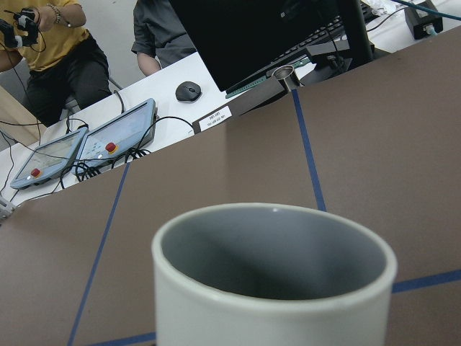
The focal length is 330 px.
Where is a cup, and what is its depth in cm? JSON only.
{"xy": [274, 277], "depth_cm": 15.3}
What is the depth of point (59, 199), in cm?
80.0
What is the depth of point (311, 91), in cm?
61.0
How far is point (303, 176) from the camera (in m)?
0.490
